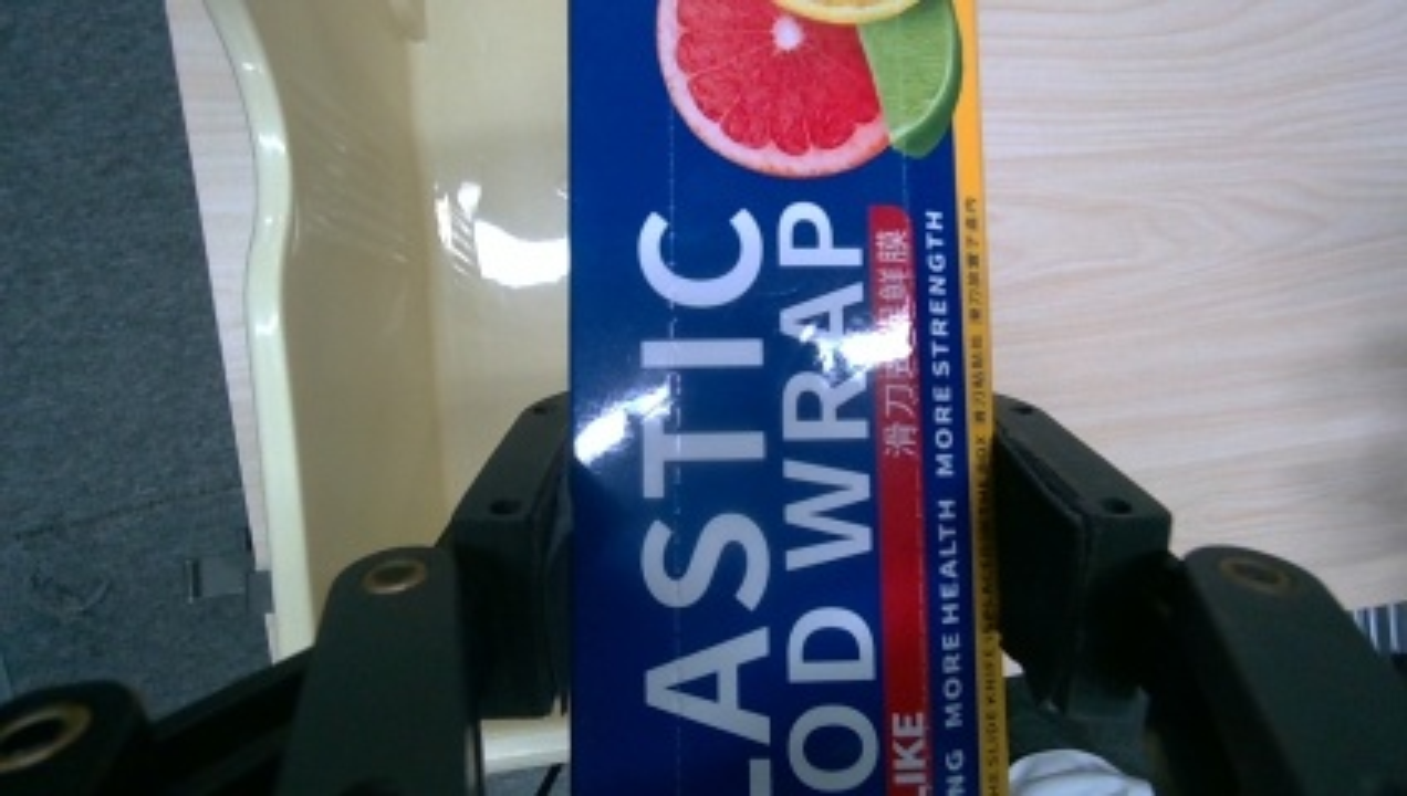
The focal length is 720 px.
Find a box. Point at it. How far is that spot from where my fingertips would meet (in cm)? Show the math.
Where the fingertips would meet: at (765, 446), depth ≈ 11.4 cm
Box: at (771, 399), depth ≈ 8.5 cm
Forward = object depth - fingertip depth = 8.5 - 11.4 = -2.9 cm
Right of the fingertips ≈ -0.2 cm
Down from the fingertips ≈ -0.7 cm
Straight-line distance = √(forward² + right² + down²) = √((-2.9)² + (-0.2)² + (-0.7)²) = 3.0 cm
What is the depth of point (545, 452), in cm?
8.3
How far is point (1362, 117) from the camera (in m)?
0.42
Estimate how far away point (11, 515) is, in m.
0.94
